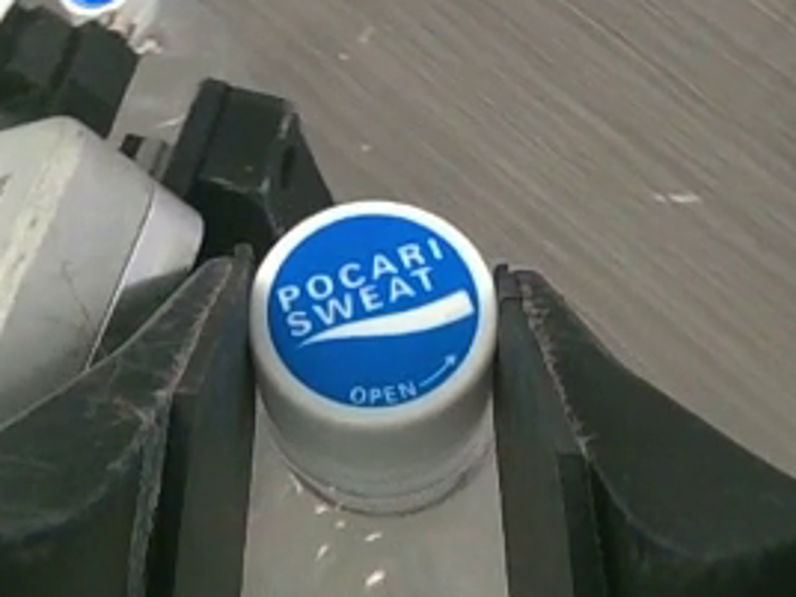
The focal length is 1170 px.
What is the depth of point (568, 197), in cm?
58.2
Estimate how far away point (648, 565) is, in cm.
6.3
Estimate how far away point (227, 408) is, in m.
0.116
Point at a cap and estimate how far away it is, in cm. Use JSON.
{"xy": [375, 298], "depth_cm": 13.2}
